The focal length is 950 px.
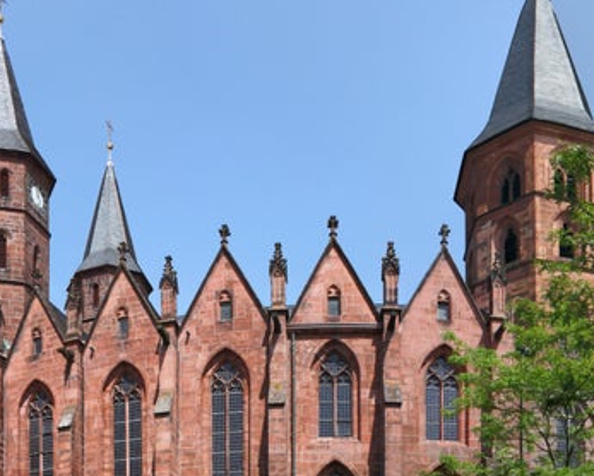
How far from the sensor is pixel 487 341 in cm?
3371

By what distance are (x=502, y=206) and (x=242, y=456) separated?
47.9 ft

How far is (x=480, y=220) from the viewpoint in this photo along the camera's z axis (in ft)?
129

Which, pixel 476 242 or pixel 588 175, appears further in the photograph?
pixel 476 242

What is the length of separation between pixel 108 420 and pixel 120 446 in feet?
3.55

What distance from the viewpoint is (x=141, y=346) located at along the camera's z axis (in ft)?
117

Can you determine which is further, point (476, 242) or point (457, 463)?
point (476, 242)

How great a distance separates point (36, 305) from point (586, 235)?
28036 millimetres

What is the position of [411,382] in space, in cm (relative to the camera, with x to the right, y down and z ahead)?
(399, 504, 3271)

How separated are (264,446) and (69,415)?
783cm

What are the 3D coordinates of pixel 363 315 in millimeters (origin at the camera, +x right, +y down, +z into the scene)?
(2374, 2773, 33639)

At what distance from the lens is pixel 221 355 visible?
1355 inches

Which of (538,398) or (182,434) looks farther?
(182,434)

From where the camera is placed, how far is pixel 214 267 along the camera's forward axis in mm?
35042

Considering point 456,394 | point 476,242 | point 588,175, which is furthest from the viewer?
point 476,242

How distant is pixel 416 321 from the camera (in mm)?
33392

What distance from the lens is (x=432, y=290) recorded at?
33769 mm

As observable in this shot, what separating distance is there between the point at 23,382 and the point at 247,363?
10228 millimetres

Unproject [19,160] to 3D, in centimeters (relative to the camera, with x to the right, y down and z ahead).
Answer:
(-1286, -359, 4595)

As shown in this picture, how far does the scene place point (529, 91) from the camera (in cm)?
3917

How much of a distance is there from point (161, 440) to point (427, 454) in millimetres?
9253

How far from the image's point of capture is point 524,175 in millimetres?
37778

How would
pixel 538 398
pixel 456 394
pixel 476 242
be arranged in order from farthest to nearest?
1. pixel 476 242
2. pixel 456 394
3. pixel 538 398
